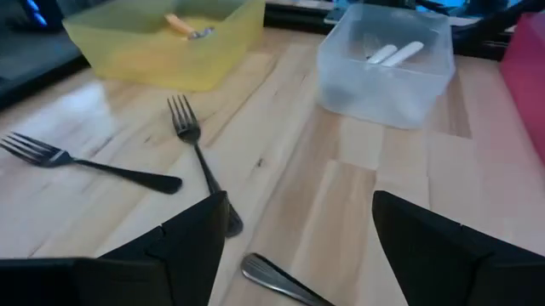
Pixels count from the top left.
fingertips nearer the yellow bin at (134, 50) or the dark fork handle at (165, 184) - The dark fork handle.
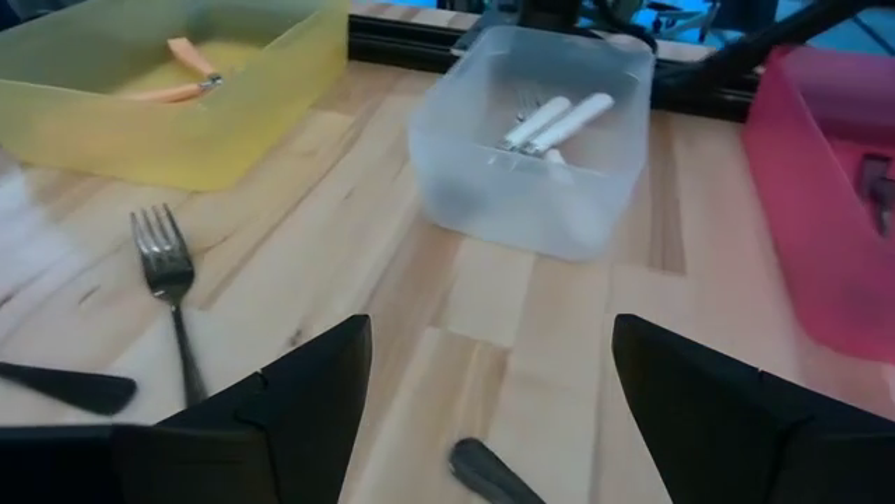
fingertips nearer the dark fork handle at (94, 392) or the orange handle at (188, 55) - The dark fork handle.
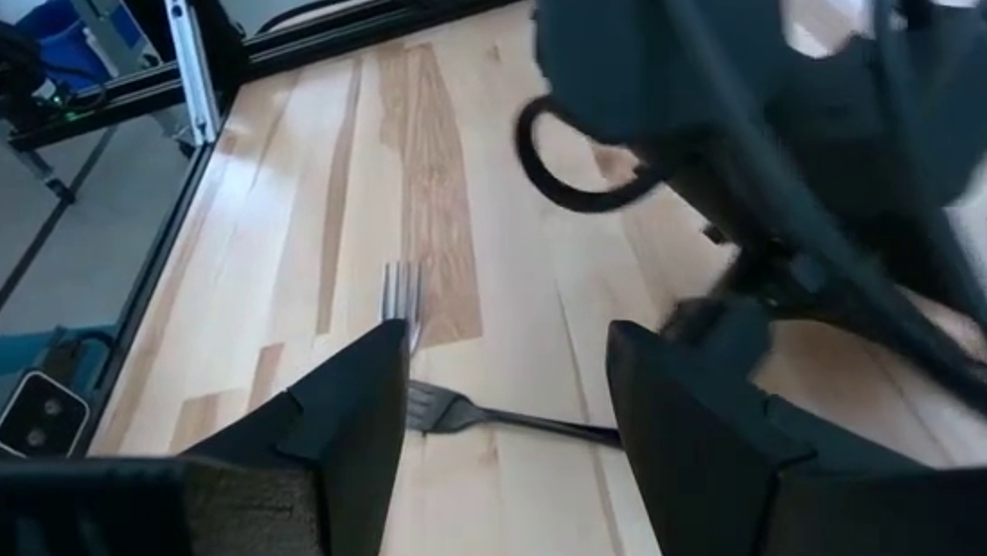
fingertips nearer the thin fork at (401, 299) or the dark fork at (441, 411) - The dark fork.
